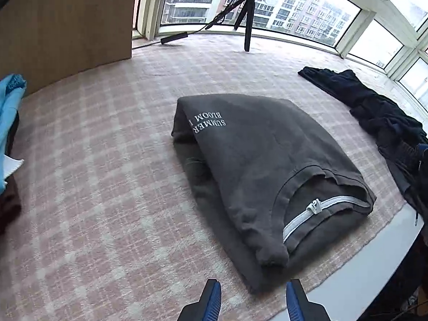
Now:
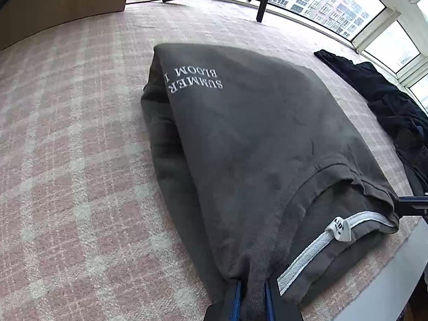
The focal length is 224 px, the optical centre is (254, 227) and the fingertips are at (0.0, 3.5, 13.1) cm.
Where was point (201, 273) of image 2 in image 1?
[228, 252]
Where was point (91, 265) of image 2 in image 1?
[158, 253]
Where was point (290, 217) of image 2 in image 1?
[279, 205]
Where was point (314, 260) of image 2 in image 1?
[299, 227]
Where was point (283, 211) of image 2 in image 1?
[273, 202]
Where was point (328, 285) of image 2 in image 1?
[315, 257]
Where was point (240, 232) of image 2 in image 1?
[249, 223]
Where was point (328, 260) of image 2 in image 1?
[310, 227]
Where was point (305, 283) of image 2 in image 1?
[294, 240]
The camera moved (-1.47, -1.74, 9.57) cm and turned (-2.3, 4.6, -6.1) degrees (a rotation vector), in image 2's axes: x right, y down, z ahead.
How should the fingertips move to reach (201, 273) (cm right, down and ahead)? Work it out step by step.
Same point in image 1: (228, 252)
Lens distortion: small
Corrected for the turn = (228, 252) rotated by (2.3, -4.6, 6.1) degrees = (208, 239)
Parallax in y = 239 - 273 = -34 px
Pixels from centre = 239 - 227 = 12 px
Depth = (focal length * move down - pixels from centre * move ahead) / parallax = (224 * (-1.74) - 12 * 9.57) / (-34) = (-389.76 - 114.84) / (-34) = -504.6 / (-34) = 14.8 cm
Right of the camera ≈ -3.7 cm
Down from the camera ≈ 3.2 cm
Offset = (right, down, depth) - fingertips = (-3.7, 3.2, 14.8) - (0.0, 3.5, 13.1) = (-3.7, -0.3, 1.7) cm
Between the fingers? no
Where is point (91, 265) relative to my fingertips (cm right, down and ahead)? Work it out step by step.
Same point in image 1: (158, 253)
Lens distortion: too large to triangulate
Depth ≈ 11.6 cm
Right of the camera ≈ -10.6 cm
Down from the camera ≈ 2.5 cm
Offset = (right, down, depth) - fingertips = (-10.6, 2.5, 11.6) - (0.0, 3.5, 13.1) = (-10.6, -1.0, -1.5) cm
Between the fingers? no
